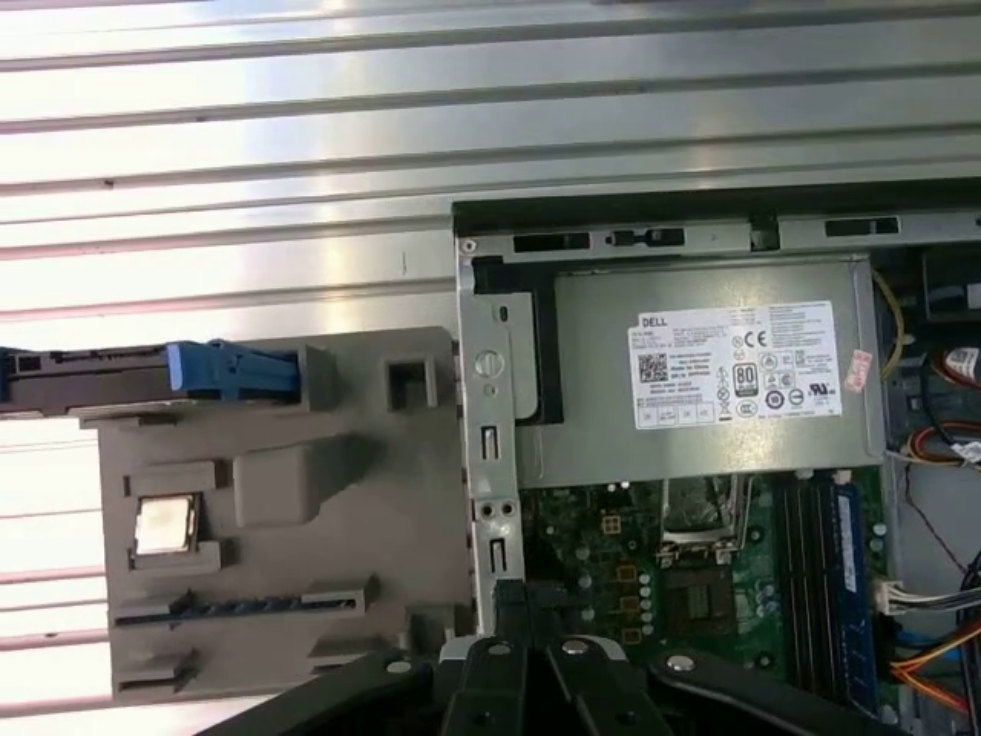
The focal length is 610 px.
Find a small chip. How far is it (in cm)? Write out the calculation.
Pixel: (163, 526)
Edges: (135, 529), (198, 529)
Apparent size = 198 - 135 = 63 px
Real size: about 3.7 cm
Distance from the camera = focal length * real size / apparent size = 610 * 3.7 / 63 = 35.8 cm
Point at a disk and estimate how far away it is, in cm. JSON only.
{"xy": [232, 373], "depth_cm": 24.6}
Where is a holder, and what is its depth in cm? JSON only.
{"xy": [308, 508], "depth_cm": 23.2}
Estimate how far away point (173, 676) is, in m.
0.346
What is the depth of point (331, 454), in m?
0.300
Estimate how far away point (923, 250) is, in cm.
22.5
